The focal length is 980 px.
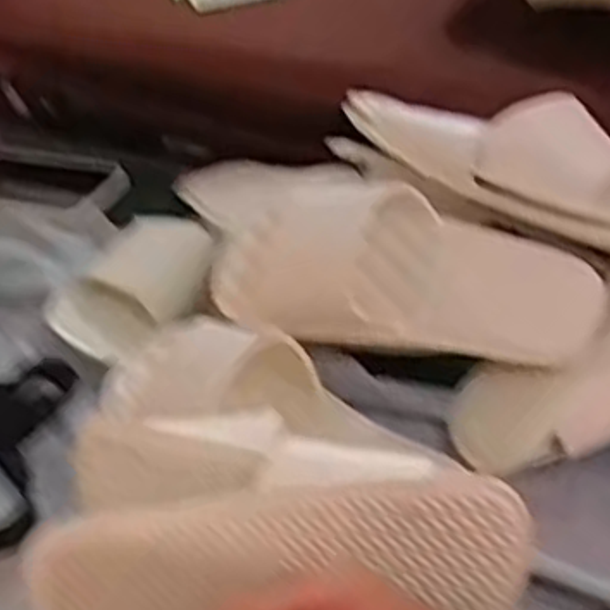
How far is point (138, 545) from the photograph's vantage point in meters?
0.462

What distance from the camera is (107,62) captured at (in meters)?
0.952

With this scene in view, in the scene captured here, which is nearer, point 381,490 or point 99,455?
point 381,490

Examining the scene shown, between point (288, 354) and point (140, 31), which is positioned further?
point (140, 31)

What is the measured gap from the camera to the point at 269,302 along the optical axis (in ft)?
2.028

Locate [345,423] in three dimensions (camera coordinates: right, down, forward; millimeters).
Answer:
(25, 72, 599)

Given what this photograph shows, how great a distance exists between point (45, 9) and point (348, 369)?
2.011 ft

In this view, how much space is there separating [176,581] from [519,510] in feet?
0.545

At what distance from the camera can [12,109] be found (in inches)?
40.34

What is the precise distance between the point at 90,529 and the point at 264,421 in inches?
4.16

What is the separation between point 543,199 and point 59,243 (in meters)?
0.414

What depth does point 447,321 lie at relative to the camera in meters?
0.584

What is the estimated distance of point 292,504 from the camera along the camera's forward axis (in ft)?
1.498

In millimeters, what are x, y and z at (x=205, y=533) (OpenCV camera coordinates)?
(-47, 108, 463)

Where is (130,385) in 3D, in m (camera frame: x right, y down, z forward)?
(-0.114, 0.053, 0.647)

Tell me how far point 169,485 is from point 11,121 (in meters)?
0.639

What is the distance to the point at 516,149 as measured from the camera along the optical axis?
1.997ft

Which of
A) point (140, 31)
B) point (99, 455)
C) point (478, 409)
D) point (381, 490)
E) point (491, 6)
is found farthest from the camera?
point (140, 31)

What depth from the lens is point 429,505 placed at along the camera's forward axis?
0.447 meters

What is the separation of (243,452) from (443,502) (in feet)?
0.347

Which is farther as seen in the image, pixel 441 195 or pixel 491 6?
pixel 491 6

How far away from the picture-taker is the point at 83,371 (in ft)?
2.198

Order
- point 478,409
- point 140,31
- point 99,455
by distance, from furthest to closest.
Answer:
1. point 140,31
2. point 478,409
3. point 99,455
